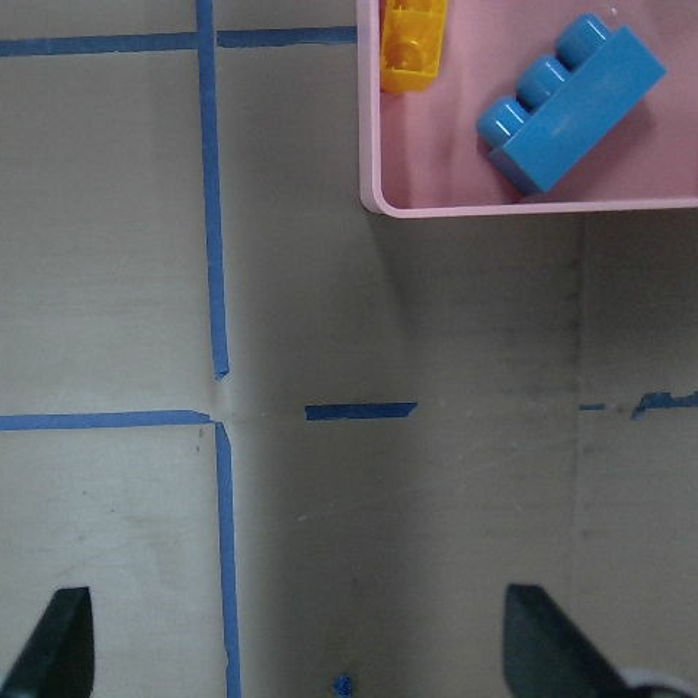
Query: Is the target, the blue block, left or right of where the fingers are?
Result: right
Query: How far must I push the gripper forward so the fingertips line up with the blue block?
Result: 24.9 cm
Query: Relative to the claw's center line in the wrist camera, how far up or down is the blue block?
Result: up by 17.8 cm
